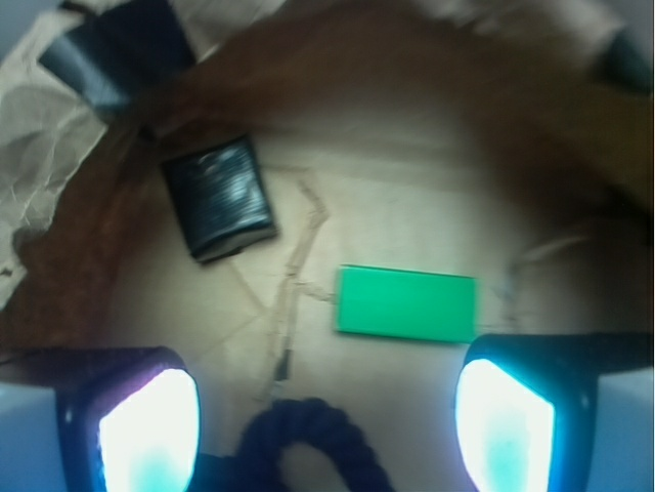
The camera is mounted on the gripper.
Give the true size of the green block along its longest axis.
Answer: 0.059 m
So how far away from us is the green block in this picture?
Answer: 0.148 m
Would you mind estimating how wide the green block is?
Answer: 0.029 m
